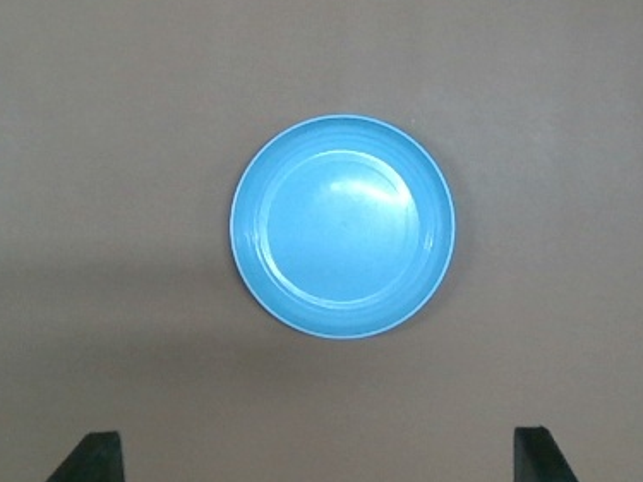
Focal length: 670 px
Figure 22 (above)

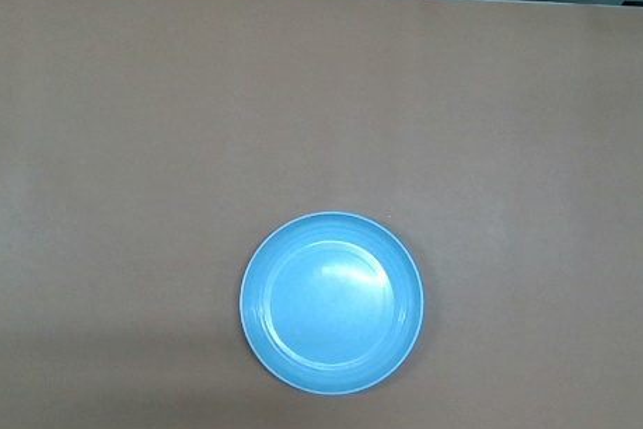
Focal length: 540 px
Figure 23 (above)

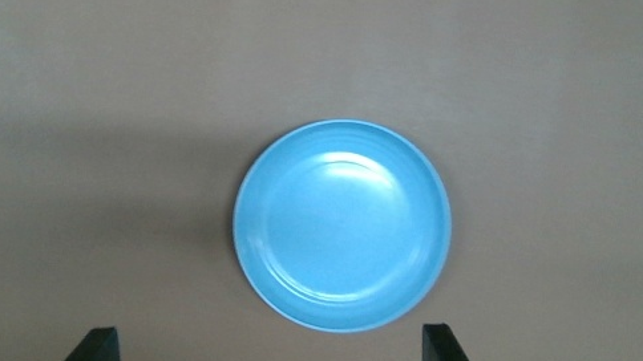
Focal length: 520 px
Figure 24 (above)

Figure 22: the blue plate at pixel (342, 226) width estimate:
8 inches.
